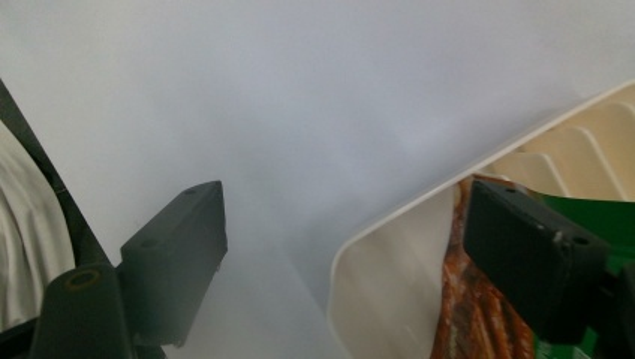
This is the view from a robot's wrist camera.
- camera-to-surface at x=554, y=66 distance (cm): 23.0
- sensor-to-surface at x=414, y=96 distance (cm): 23.7
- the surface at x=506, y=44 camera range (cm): 23.1
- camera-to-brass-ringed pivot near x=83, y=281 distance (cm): 6.1
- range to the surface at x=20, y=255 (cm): 33.9
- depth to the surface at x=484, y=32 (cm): 23.2
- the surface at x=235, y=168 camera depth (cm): 25.2
